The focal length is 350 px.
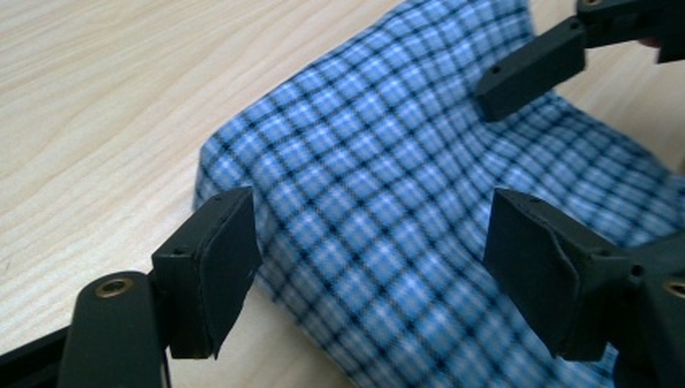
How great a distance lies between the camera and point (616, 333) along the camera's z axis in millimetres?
60

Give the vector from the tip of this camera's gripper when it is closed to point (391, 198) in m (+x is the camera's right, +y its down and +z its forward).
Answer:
(0.006, -0.006, -0.004)

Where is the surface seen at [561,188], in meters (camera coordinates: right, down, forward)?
(0.095, -0.003, 0.151)

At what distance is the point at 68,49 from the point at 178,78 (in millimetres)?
63

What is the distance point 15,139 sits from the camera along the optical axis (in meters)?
0.156

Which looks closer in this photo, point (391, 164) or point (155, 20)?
point (391, 164)

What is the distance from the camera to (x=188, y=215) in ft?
0.475

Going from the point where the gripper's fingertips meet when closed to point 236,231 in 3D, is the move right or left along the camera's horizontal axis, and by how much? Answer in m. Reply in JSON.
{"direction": "left", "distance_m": 0.034}

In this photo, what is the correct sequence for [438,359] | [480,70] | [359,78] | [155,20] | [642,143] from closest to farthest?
1. [438,359]
2. [359,78]
3. [480,70]
4. [642,143]
5. [155,20]

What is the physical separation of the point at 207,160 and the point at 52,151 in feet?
0.307

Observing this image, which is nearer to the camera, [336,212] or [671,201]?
[336,212]

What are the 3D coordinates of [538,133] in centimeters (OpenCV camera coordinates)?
(9.2, -2.9, 16.4)

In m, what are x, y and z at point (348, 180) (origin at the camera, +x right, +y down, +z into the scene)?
(0.002, -0.004, 0.109)

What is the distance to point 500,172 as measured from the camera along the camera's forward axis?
0.491 ft

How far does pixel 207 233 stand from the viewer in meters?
0.069

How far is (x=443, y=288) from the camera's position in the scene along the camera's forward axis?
0.103 meters

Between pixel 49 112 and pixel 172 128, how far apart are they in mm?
59

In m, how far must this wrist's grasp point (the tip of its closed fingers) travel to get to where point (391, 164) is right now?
0.019

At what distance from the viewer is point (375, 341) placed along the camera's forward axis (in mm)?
99

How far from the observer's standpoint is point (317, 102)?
12.2 cm

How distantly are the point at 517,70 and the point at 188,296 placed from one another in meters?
0.132

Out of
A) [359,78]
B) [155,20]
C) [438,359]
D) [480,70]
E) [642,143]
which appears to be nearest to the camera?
[438,359]

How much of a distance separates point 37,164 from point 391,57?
0.157 m

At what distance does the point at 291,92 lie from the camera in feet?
0.403

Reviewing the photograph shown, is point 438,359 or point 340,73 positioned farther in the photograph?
point 340,73

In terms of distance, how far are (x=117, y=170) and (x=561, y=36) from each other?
7.30 inches

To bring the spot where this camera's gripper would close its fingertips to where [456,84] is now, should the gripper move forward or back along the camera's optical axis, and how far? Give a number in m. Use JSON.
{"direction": "forward", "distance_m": 0.029}
